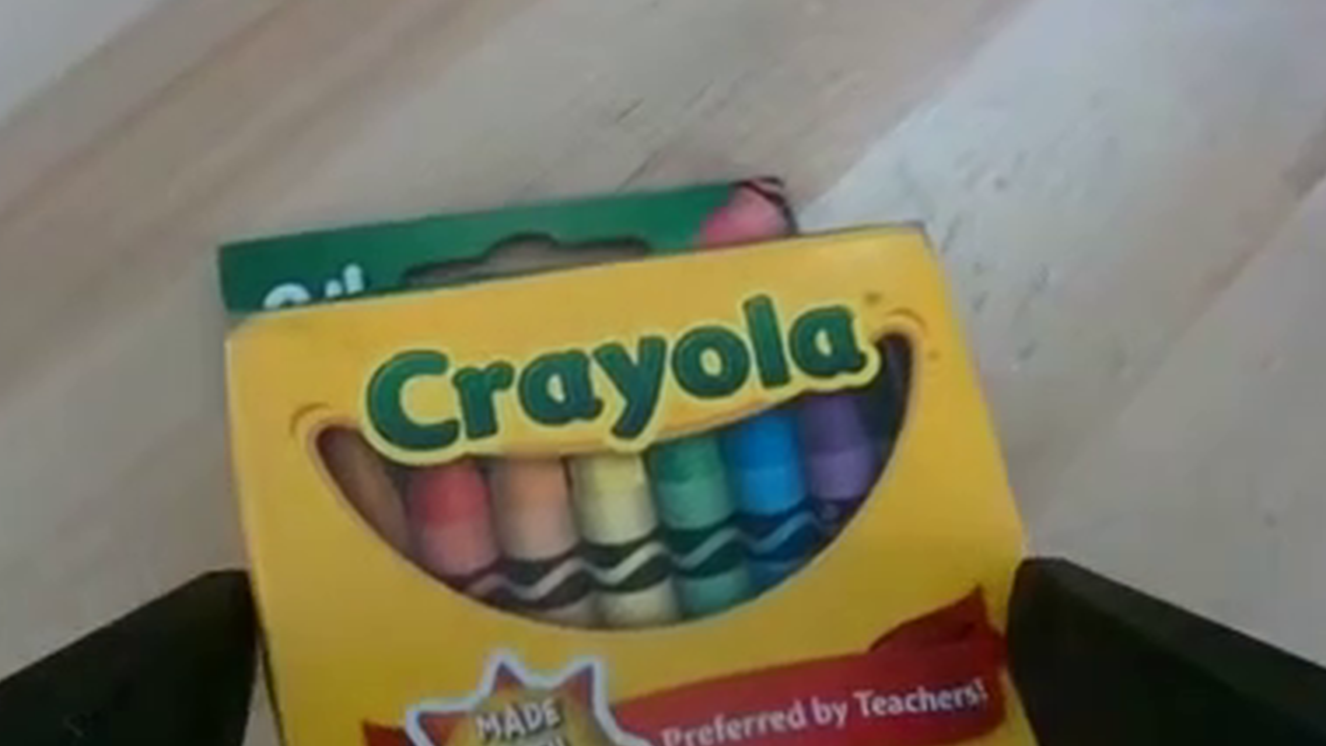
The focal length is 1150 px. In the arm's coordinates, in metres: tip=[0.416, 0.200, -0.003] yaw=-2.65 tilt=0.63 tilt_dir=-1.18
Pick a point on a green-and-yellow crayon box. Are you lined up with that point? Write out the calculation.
Green-and-yellow crayon box: pixel (624, 495)
Spot straight below the gripper: (665, 633)
Gap right in the image ~ -0.005 m
Gap up in the image ~ 0.012 m
Image right, in the arm's axes = (cos(yaw), sin(yaw)) = (cos(-2.65), sin(-2.65)) = (-0.882, -0.472)
Image up, in the arm's axes = (-sin(yaw), cos(yaw)) = (0.472, -0.882)
Move = gap right * image right + gap up * image up = -0.005 * (-0.882, -0.472) + 0.012 * (0.472, -0.882) = (0.010, -0.008) m
Target = tip + move = (0.416, 0.200) + (0.010, -0.008) = (0.426, 0.192) m
Distance to move = sqrt(0.010**2 + (-0.008)**2) = 0.013 m
Lined up (within 0.02 m)? 0.013 < 0.02, so yes
